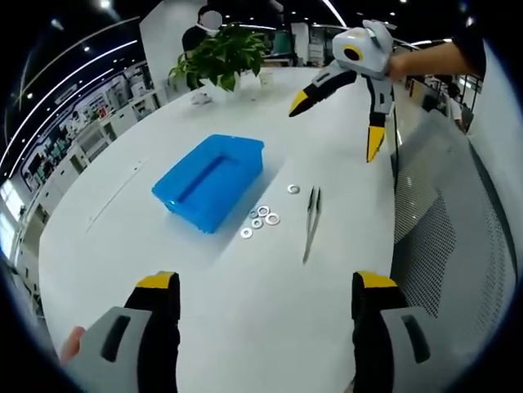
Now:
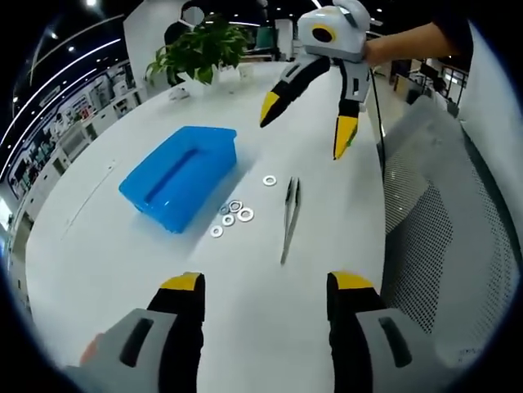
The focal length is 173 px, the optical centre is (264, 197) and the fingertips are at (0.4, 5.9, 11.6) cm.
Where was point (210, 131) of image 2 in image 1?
[239, 141]
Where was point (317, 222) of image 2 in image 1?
[335, 228]
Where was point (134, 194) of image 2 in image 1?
[166, 196]
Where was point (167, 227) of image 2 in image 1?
[200, 227]
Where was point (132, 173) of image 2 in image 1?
[165, 177]
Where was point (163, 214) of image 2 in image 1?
[196, 216]
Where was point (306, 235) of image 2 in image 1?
[326, 238]
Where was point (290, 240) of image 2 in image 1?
[311, 242]
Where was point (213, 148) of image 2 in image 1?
[242, 157]
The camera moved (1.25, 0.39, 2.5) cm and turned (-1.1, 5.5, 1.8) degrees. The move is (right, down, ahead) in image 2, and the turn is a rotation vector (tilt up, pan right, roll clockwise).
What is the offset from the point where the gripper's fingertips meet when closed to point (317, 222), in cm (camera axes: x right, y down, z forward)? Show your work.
Match in image 1: (335, 228)
Lens distortion: small
With the camera's turn undone = (335, 228) rotated by (1.1, -5.5, -1.8) degrees = (317, 222)
Shift in x = 317 − 317 = 0 px, too small to triangulate
Depth by eye ≈ 19.7 cm
Right of the camera ≈ 6.3 cm
Down from the camera ≈ 3.0 cm
From the fingertips = (right, down, depth) − fingertips = (6.3, 3.0, 19.7) − (0.4, 5.9, 11.6) = (5.9, -2.9, 8.1) cm
Between the fingers? no
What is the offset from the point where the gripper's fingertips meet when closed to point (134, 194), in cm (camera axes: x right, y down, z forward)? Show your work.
Match in image 1: (166, 196)
Lens distortion: too large to triangulate
Depth by eye ≈ 21.1 cm
Right of the camera ≈ -20.1 cm
Down from the camera ≈ -0.4 cm
From the fingertips = (right, down, depth) − fingertips = (-20.1, -0.4, 21.1) − (0.4, 5.9, 11.6) = (-20.5, -6.3, 9.5) cm
Between the fingers? no
